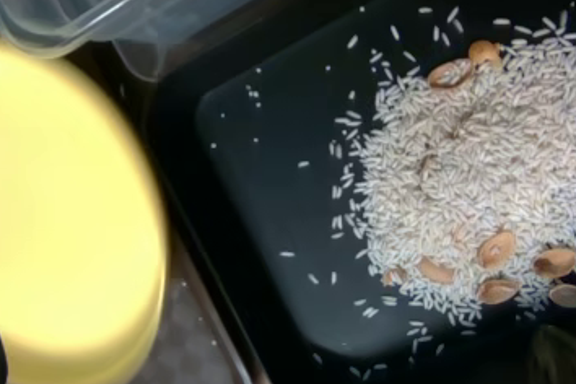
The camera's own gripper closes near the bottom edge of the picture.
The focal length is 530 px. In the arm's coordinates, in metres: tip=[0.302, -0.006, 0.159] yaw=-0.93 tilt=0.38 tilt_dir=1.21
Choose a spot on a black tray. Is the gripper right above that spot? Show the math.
Black tray: pixel (256, 207)
Spot straight below the gripper: (332, 213)
Gap right in the image ≈ -0.037 m
Gap up in the image ≈ 0.002 m
Image right, in the arm's axes = (cos(yaw), sin(yaw)) = (cos(-0.93), sin(-0.93)) = (0.598, -0.802)
Image up, in the arm's axes = (-sin(yaw), cos(yaw)) = (0.802, 0.598)
Move = gap right × image right + gap up × image up = -0.037 × (0.598, -0.802) + 0.002 × (0.802, 0.598) = (-0.021, 0.031) m
New position = tip + move = (0.302, -0.006) + (-0.021, 0.031) = (0.281, 0.025) m
Length of the move = √((-0.021)² + 0.031²) = 0.037 m
Lined up (within 0.02 m)? 0.037 ≥ 0.02, so no
